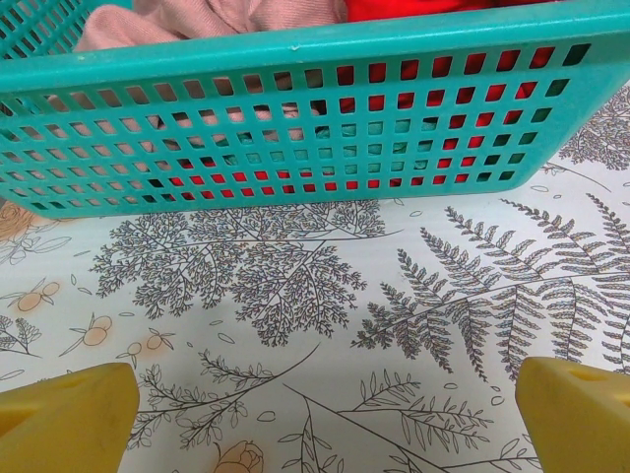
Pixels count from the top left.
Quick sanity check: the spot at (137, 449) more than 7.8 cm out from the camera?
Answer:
Yes
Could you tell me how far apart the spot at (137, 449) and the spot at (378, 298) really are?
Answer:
11.4 cm
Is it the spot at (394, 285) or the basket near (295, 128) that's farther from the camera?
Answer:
The spot at (394, 285)
